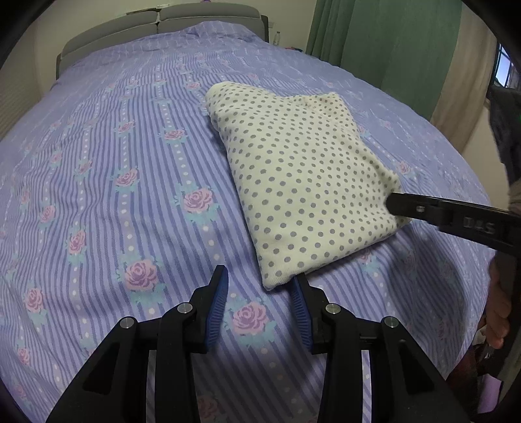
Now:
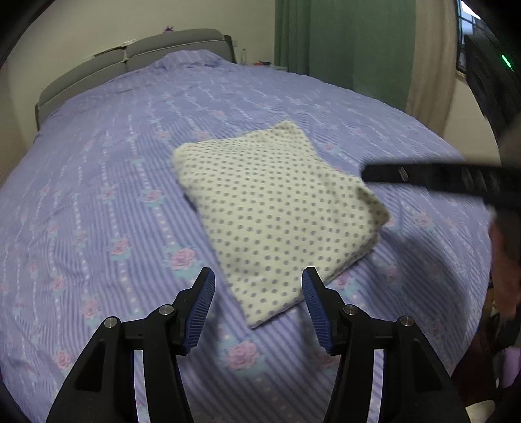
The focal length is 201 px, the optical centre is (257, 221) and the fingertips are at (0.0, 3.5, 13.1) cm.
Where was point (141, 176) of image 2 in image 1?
[164, 115]
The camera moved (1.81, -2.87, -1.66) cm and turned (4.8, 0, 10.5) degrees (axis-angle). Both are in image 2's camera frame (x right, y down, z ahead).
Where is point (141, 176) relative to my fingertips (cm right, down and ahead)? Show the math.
In image 1: (164, 115)
Lens distortion: too large to triangulate
Depth by eye ≈ 22.0 cm
Right of the camera ≈ -14.8 cm
Down from the camera ≈ -5.8 cm
From the fingertips = (right, down, depth) - fingertips = (-14.8, -5.8, 22.0) - (0.0, 3.5, 13.1) = (-14.8, -9.3, 8.9) cm
Between the fingers? no
